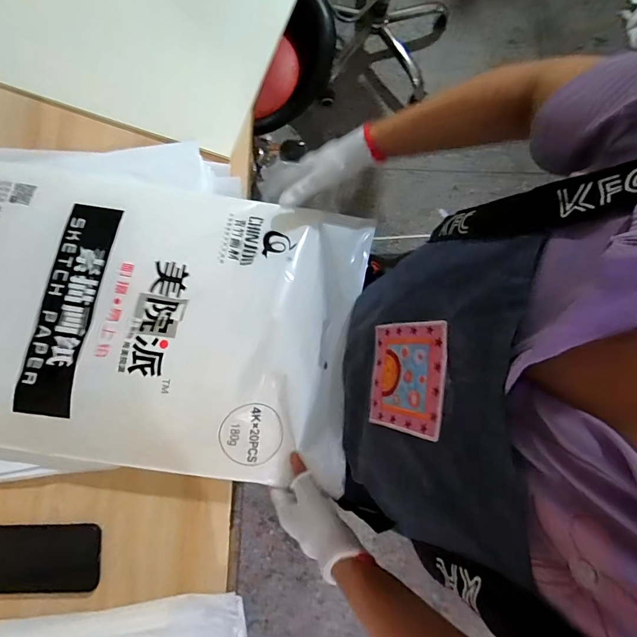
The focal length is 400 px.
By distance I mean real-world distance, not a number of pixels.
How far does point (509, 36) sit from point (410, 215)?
816 mm

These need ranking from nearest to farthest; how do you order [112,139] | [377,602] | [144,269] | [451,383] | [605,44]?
[451,383], [377,602], [144,269], [112,139], [605,44]

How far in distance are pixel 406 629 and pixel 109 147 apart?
0.712 m

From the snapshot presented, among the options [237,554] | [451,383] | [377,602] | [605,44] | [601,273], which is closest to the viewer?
[601,273]

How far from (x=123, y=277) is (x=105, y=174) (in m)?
0.164

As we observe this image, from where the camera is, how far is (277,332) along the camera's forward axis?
1.660ft

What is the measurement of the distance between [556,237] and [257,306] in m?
0.340

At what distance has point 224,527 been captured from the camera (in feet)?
1.784

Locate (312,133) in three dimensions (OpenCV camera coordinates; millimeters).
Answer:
(-26, -677, 1373)

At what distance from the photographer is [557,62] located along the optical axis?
1.287 ft

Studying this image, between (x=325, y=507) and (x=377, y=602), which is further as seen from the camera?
(x=325, y=507)

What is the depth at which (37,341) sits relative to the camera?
475 millimetres

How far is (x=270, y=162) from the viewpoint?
4.528ft

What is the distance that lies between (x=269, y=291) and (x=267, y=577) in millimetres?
1135

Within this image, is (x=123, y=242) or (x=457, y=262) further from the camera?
(x=123, y=242)

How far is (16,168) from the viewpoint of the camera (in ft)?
1.665

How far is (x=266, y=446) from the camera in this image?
512mm

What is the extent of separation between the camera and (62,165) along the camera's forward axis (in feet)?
1.704

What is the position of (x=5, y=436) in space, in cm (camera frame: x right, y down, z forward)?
(-40.0, 14.8, 48.4)

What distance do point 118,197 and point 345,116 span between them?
3.769 ft

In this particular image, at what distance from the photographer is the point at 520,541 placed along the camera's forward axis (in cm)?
23.6

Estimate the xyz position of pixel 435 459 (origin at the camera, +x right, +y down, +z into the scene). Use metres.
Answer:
(0.074, 0.089, 0.289)

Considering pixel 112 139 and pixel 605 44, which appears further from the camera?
pixel 605 44
